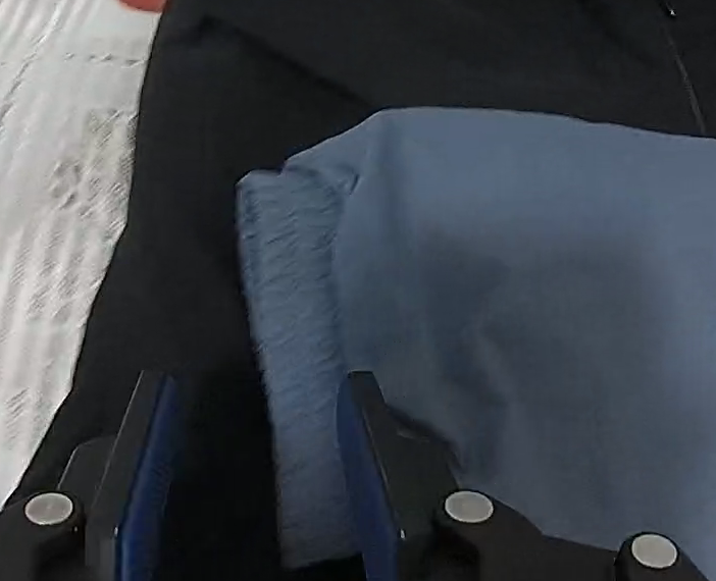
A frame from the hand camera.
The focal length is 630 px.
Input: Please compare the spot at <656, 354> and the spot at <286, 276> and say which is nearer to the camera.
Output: spot at <286, 276>
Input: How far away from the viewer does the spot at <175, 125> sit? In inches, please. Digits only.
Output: 6.8
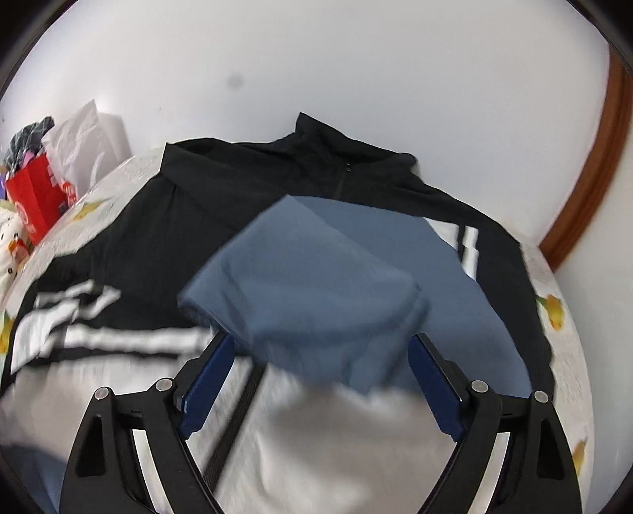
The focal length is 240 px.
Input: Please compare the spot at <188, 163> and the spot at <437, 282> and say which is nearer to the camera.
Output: spot at <437, 282>
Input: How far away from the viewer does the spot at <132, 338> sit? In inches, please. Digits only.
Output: 5.7
